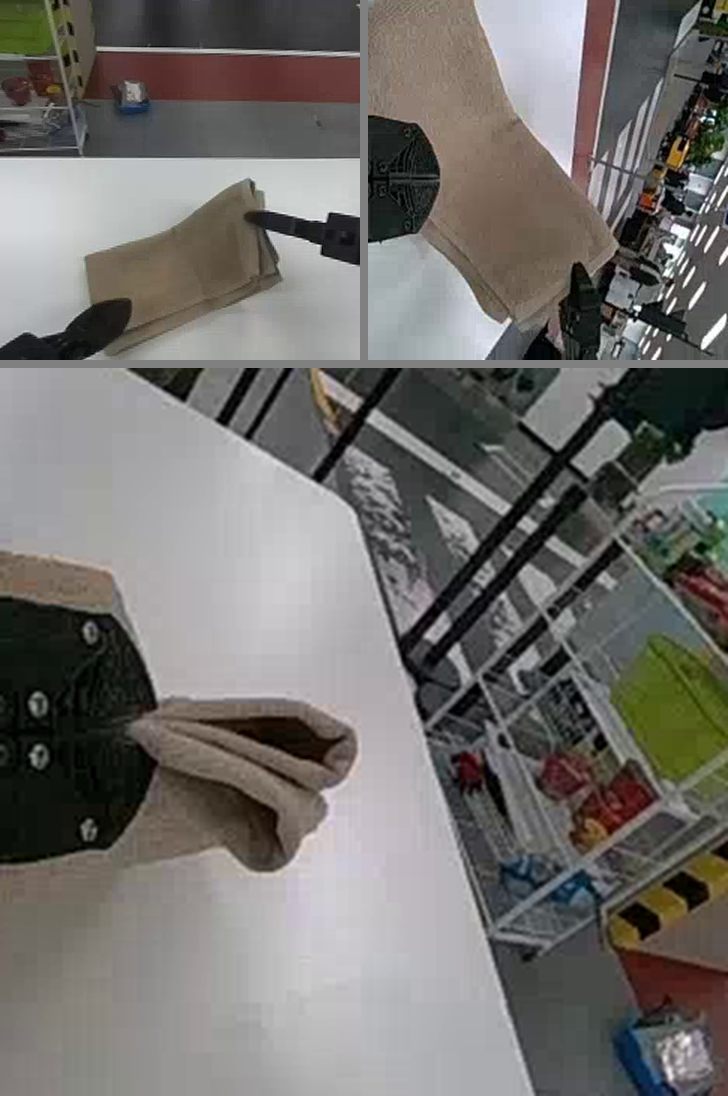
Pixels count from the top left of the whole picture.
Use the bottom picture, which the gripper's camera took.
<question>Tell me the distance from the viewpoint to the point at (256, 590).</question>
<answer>approx. 64.5cm</answer>
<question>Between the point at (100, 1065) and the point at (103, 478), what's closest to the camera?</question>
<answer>the point at (100, 1065)</answer>
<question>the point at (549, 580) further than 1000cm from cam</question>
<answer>no</answer>
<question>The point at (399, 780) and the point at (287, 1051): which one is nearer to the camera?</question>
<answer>the point at (287, 1051)</answer>
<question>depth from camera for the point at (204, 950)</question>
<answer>approx. 35.8cm</answer>
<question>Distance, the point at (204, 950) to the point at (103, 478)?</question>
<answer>approx. 45.5cm</answer>
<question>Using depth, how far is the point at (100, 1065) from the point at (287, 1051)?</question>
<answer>approx. 9.4cm</answer>
